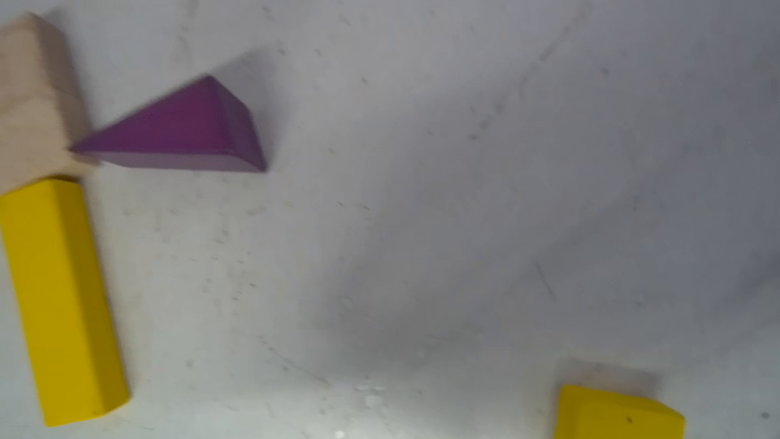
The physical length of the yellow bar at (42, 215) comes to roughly 0.092 m.
